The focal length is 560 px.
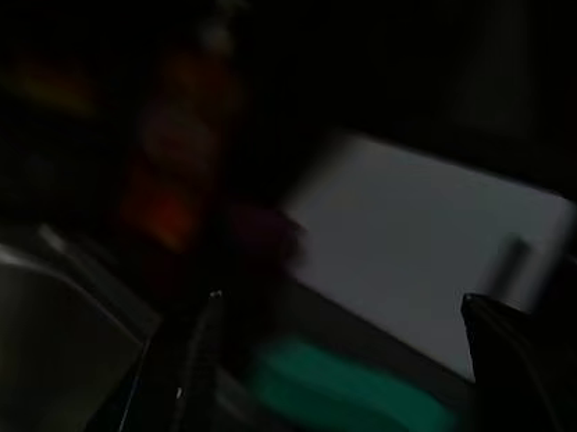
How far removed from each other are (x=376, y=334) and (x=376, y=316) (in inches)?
1.07

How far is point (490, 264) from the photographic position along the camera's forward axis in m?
0.531

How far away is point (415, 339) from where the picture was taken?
1.776 feet

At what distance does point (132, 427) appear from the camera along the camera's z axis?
2.91 inches

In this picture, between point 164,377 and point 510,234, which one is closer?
point 164,377

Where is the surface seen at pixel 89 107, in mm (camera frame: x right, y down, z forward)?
(-200, -109, 565)

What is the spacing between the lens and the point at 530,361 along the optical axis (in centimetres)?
8.2

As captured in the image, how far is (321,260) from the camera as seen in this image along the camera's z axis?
62.3cm

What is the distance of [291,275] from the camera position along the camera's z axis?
63.0cm

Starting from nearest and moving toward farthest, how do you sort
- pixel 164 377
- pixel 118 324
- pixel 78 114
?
pixel 164 377, pixel 118 324, pixel 78 114

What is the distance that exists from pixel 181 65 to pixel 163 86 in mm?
28

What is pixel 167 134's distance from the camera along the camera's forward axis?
574mm

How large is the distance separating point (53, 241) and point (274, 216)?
22.6 centimetres

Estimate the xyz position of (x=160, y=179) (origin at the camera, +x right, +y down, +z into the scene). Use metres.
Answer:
(-0.132, -0.038, 0.579)

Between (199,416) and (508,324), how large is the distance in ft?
0.173

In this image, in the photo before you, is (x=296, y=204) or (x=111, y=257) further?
(x=296, y=204)

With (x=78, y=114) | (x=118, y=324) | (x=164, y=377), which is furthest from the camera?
(x=78, y=114)

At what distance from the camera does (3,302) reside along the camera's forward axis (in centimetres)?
46.3

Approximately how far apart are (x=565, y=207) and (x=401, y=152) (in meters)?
0.180

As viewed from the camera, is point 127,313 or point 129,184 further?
point 129,184

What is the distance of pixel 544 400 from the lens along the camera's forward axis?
0.248ft

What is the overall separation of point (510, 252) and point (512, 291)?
0.125 ft

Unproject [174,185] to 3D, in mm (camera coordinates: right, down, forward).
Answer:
(-118, -32, 581)
